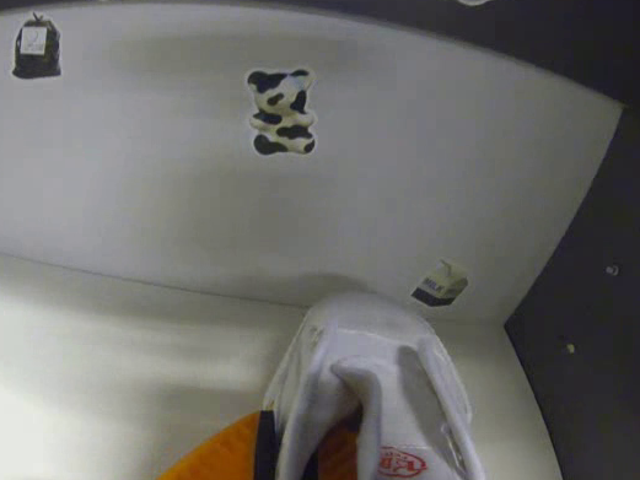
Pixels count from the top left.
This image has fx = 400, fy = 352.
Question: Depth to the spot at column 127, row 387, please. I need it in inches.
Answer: 7.3 inches.

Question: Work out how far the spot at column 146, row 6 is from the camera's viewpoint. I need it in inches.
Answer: 5.9 inches.

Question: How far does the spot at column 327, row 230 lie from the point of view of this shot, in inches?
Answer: 9.3 inches.

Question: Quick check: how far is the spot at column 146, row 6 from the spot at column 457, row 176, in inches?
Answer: 7.8 inches.

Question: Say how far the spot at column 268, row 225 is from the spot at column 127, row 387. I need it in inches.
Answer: 5.3 inches.

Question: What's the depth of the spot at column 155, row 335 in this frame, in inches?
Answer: 8.7 inches.

